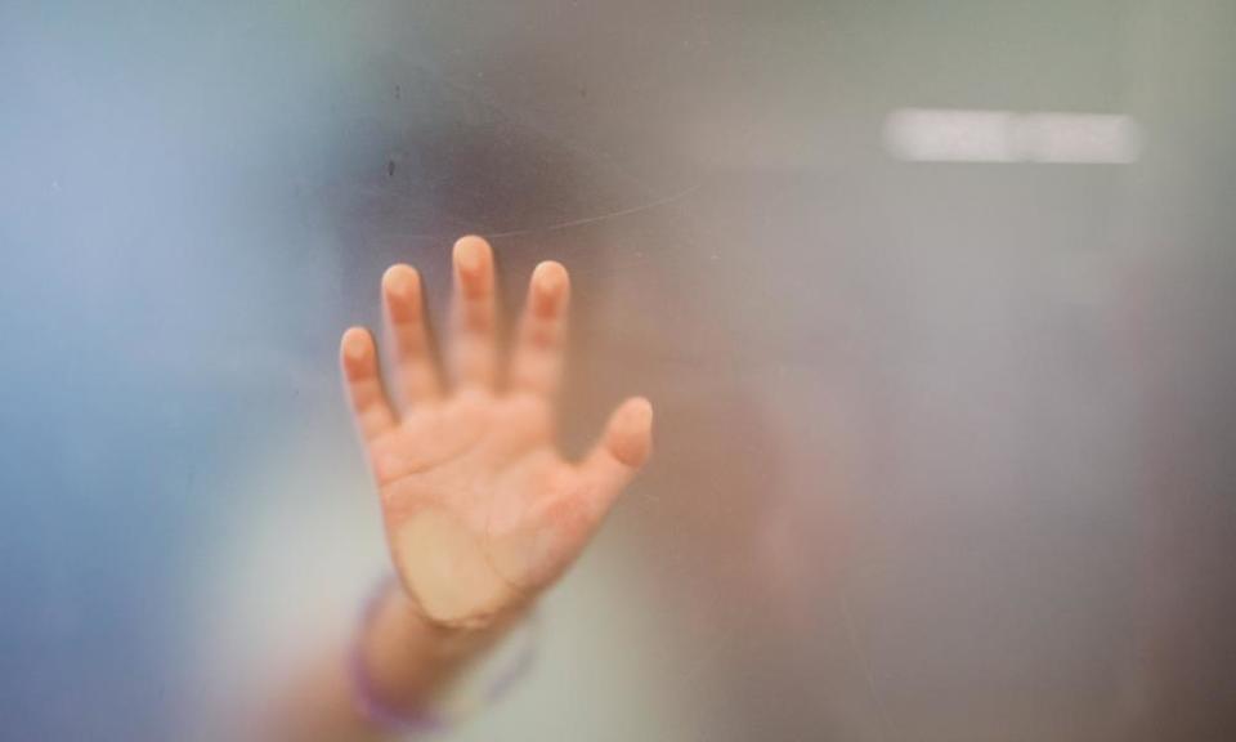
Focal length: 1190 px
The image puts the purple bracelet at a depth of 41.9 cm.
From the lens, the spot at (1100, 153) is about 41.6 cm away.
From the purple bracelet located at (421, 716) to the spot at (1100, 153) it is 30.9 cm.
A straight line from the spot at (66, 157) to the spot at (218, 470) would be 12.2 cm long.
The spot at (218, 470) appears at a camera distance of 41.6 cm.
